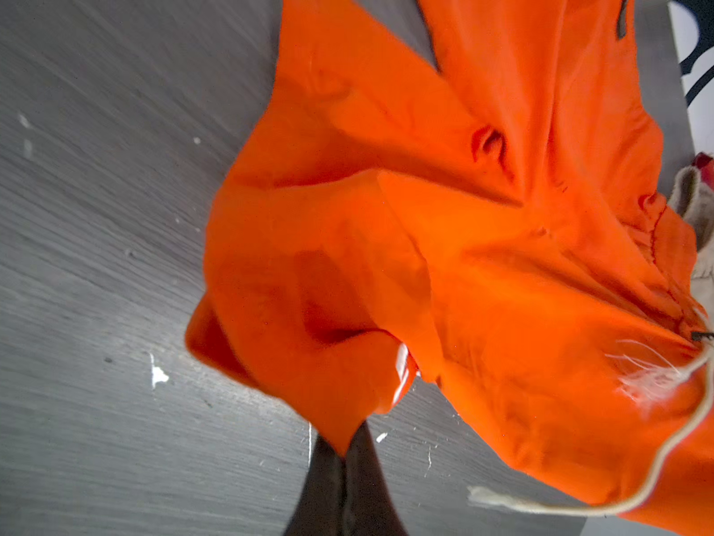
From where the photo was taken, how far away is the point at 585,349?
298mm

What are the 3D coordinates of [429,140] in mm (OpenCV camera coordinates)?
(53, -89, 225)

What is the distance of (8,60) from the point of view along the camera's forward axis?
0.379 feet

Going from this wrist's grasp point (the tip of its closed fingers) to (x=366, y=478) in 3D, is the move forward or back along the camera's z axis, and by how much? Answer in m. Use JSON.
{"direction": "back", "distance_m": 0.028}

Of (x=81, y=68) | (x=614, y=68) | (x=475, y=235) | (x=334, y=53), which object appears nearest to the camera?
(x=81, y=68)

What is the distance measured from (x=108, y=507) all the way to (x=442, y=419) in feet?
0.90

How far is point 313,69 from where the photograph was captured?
177 millimetres

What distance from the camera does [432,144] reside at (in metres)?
0.23

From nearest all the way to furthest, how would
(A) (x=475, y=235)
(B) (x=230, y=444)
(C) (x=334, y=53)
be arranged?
(C) (x=334, y=53)
(B) (x=230, y=444)
(A) (x=475, y=235)

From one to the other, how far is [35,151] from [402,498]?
14.60 inches

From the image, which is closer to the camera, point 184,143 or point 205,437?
point 184,143

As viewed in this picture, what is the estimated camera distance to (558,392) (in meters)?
0.29

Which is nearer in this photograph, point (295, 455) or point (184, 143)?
point (184, 143)

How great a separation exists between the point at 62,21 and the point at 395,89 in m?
0.18

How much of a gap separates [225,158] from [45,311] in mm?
113

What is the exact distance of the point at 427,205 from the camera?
0.722ft

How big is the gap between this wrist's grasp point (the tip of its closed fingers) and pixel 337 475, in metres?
0.03

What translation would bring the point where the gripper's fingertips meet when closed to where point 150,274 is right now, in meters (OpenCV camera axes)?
(-0.107, -0.045, 0.062)

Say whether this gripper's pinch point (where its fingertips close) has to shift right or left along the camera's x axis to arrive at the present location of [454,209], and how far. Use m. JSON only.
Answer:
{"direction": "right", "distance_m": 0.080}

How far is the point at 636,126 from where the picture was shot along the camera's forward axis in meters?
0.38

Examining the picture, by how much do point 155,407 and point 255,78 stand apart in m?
0.19

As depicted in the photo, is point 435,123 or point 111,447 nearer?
point 111,447

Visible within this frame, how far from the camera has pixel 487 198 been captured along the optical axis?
10.13 inches

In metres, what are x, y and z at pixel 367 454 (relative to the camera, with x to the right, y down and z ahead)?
(0.002, 0.042, 0.075)

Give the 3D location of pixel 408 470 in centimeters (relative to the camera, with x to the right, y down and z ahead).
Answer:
(4.9, 18.5, 30.4)

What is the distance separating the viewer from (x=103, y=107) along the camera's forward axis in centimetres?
13.4

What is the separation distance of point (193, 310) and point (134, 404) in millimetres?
59
